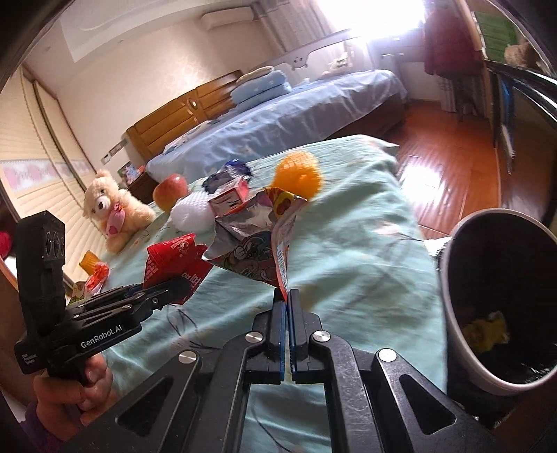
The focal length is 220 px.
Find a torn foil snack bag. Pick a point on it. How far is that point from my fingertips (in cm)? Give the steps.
Where the fingertips would meet: pixel (284, 298), depth ~ 12.9 cm
Torn foil snack bag: pixel (250, 246), depth ~ 11.6 cm
Forward = object depth - fingertip depth = 11.6 - 12.9 = -1.3 cm
Right of the fingertips ~ -1.9 cm
Down from the fingertips ~ -3.3 cm
Straight-line distance = sqrt(forward**2 + right**2 + down**2) = sqrt((-1.3)**2 + (-1.9)**2 + (-3.3)**2) = 4.0 cm
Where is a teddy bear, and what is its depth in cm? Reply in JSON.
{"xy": [120, 214], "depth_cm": 43.8}
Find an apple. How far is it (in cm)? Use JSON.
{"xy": [173, 189], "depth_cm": 43.2}
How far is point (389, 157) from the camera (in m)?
0.316
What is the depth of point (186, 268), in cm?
17.8
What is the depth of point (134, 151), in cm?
195.6
